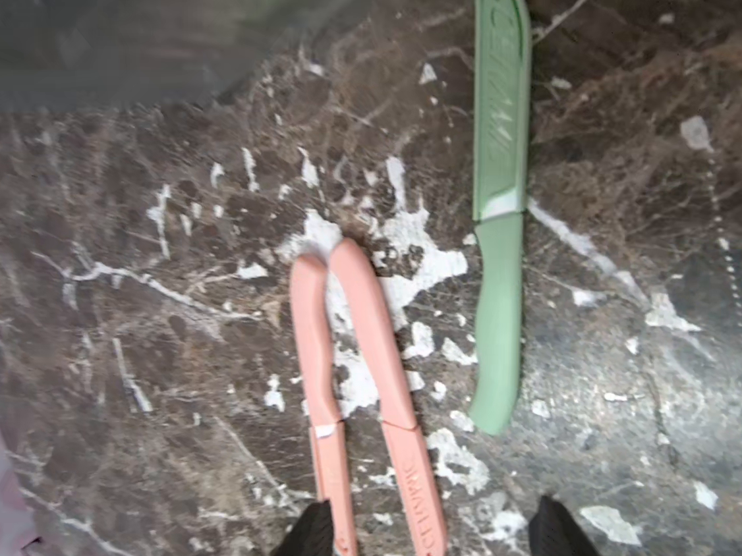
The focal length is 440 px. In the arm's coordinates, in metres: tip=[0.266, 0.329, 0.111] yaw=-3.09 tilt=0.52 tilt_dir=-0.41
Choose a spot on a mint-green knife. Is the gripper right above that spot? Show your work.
Mint-green knife: pixel (503, 21)
Where the gripper would land: (543, 355)
Offset right in the picture ~ -0.019 m
Offset up in the picture ~ 0.115 m
Picture right, in the arm's axes = (cos(yaw), sin(yaw)) = (cos(-3.09), sin(-3.09)) = (-0.999, -0.052)
Picture up, in the arm's axes = (-sin(yaw), cos(yaw)) = (0.052, -0.999)
Move = offset right * picture right + offset up * picture up = -0.019 * (-0.999, -0.052) + 0.115 * (0.052, -0.999) = (0.025, -0.114) m
Goal = tip + move = (0.266, 0.329) + (0.025, -0.114) = (0.291, 0.215) m
Distance to move = sqrt(0.025**2 + (-0.114)**2) = 0.117 m
Lined up (within 0.02 m)? 0.117 >= 0.02, so no
